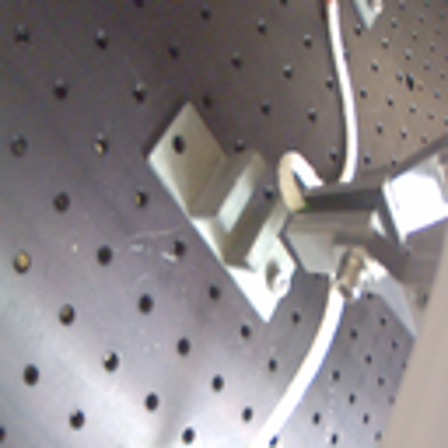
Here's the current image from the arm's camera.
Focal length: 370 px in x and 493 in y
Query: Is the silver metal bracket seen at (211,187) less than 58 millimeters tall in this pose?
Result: Yes
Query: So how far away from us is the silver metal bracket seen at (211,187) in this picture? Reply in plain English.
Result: Around 162 millimeters.
